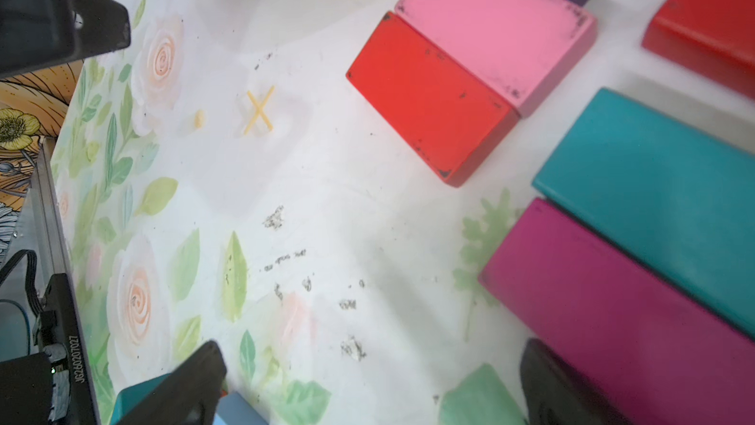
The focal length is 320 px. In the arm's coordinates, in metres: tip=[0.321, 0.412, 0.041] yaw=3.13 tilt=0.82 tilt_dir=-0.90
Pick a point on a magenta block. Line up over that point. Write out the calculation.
Magenta block: at (640, 327)
Going straight down, the gripper lands at: (415, 328)
Gap right in the image: about 0.064 m
Gap up in the image: about 0.014 m
Image right, in the arm's axes = (cos(yaw), sin(yaw)) = (cos(3.13), sin(3.13)) = (-1.000, 0.012)
Image up, in the arm's axes = (-sin(yaw), cos(yaw)) = (-0.012, -1.000)
Move = gap right * image right + gap up * image up = 0.064 * (-1.000, 0.012) + 0.014 * (-0.012, -1.000) = (-0.064, -0.013) m
New position = tip + move = (0.321, 0.412) + (-0.064, -0.013) = (0.257, 0.399) m
Length of the move = sqrt((-0.064)^2 + (-0.013)^2) = 0.065 m
Lined up to begin with (within 0.02 m)? 0.065 >= 0.02, so no
